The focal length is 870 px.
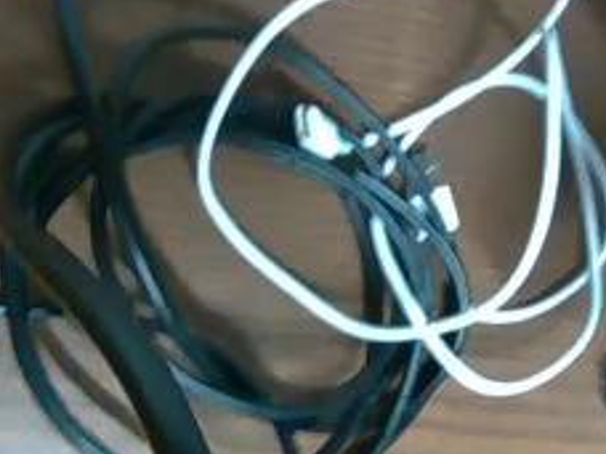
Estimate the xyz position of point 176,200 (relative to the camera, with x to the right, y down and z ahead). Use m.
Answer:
(-0.036, -0.007, 0.247)

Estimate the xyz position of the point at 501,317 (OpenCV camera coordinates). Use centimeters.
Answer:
(6.5, 3.0, 28.6)

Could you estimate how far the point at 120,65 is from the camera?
0.243 meters

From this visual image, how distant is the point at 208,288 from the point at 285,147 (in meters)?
0.046

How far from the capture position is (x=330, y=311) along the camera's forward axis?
25.7cm

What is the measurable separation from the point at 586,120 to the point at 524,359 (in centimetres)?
8.6

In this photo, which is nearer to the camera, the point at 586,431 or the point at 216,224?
the point at 216,224

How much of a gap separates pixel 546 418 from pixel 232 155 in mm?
139

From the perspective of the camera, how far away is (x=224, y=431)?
9.67 inches

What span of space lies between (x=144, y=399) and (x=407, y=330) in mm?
183

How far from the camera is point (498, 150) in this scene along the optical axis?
0.292 metres

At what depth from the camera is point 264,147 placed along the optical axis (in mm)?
254

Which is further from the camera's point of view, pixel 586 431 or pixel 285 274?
pixel 586 431

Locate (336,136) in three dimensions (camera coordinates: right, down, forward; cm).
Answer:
(1.0, -2.6, 26.2)

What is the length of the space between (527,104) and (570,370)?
0.092 metres

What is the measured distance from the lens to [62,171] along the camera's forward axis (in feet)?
0.767

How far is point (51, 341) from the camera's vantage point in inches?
9.04

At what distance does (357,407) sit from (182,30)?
12.1 centimetres

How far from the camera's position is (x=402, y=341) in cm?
26.1

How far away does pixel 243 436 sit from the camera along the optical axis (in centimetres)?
24.8
